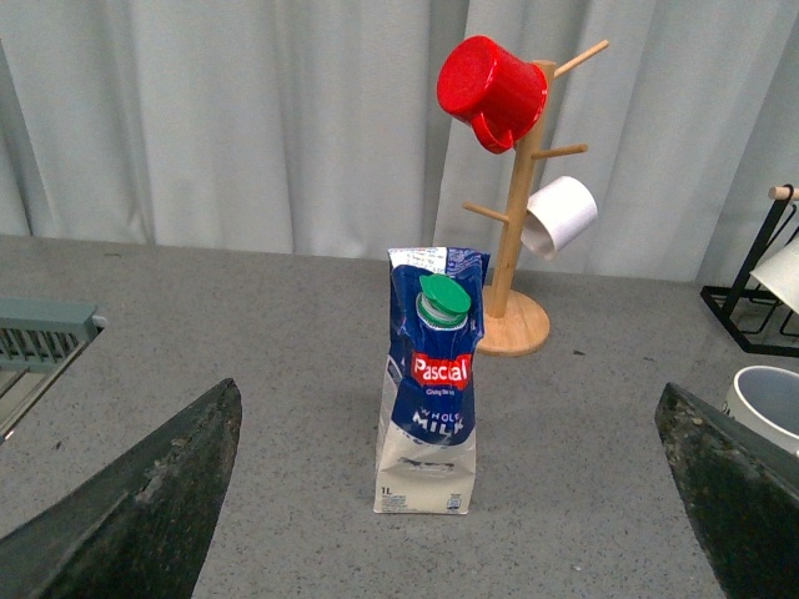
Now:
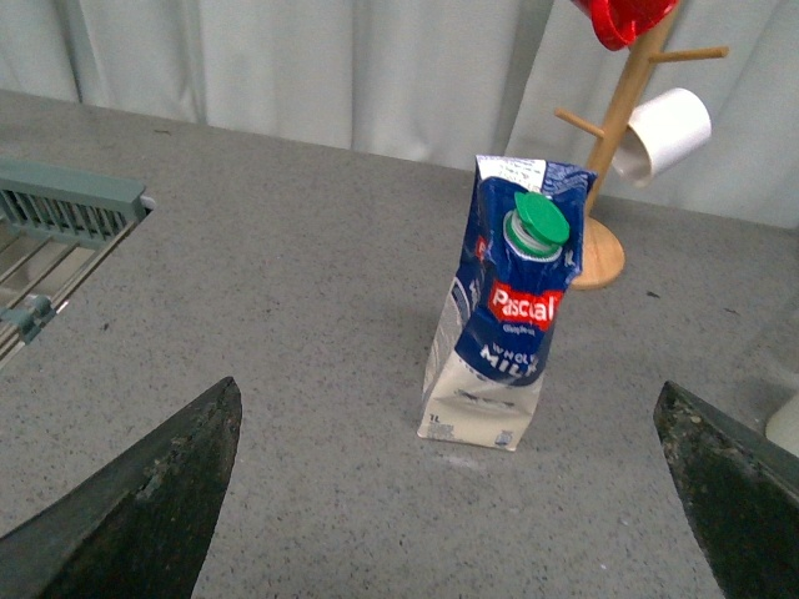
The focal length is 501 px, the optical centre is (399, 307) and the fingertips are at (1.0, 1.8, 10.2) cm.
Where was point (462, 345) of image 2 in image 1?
[397, 413]
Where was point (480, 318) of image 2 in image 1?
[406, 386]
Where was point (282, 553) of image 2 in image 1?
out of view
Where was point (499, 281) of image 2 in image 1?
[417, 351]
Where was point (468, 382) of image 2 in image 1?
[408, 448]
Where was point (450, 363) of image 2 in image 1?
[390, 433]
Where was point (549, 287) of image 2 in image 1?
[461, 352]
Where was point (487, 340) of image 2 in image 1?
[415, 405]
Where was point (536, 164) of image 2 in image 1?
[438, 250]
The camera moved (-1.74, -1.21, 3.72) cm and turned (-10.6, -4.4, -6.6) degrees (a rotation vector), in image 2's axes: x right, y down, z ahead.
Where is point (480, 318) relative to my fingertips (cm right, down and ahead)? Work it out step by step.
In image 1: (406, 386)
Lens distortion: small
Corrected for the turn = (406, 386) rotated by (10.6, 4.4, 6.6) degrees = (441, 295)
Parallax in x = 441 - 480 = -39 px
Pixels from centre = 441 - 399 = 42 px
Depth = (focal length × move right - pixels from centre × move ahead) / parallax = (501 × (-1.74) - 42 × 3.72) / (-39) = (-871.74 - 156.24) / (-39) = -1027.98 / (-39) = 26.4 cm
Right of the camera = (x - centre x) × depth / focal length = (480 - 399) × 26.4 / 501 = 4.3 cm
Down from the camera = (y - centre y) × depth / focal length = (318 - 307) × 26.4 / 501 = 0.6 cm
From the fingertips = (right, down, depth) - fingertips = (4.3, 0.6, 26.4) - (1.0, 1.8, 10.2) = (3.3, -1.2, 16.2) cm
Between the fingers? no
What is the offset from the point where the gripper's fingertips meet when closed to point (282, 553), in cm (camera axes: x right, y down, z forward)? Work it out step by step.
In image 1: out of view, so can't triangulate
Estimated depth ≈ 30.5 cm
Right of the camera ≈ -7.2 cm
Down from the camera ≈ 15.2 cm
From the fingertips = (right, down, depth) - fingertips = (-7.2, 15.2, 30.5) - (1.0, 1.8, 10.2) = (-8.2, 13.4, 20.3) cm
Between the fingers? no
